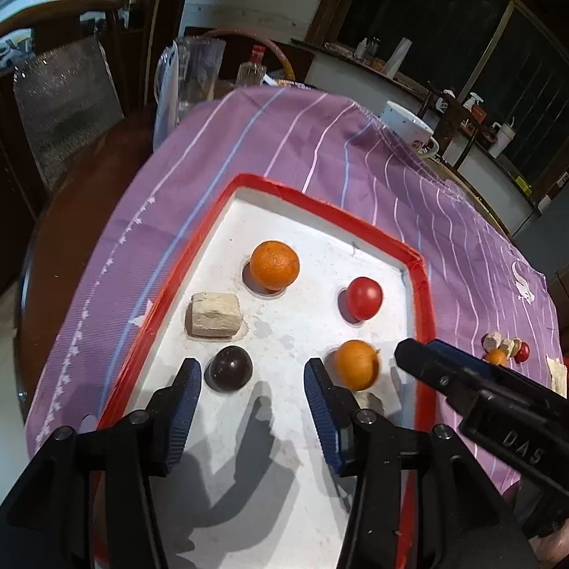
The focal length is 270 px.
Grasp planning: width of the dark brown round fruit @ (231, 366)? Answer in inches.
1.0 inches
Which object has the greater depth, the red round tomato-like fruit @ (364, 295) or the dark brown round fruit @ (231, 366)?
the red round tomato-like fruit
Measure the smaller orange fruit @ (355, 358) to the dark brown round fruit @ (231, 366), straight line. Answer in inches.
3.0 inches
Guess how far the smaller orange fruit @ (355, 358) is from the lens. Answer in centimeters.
15.7 centimeters
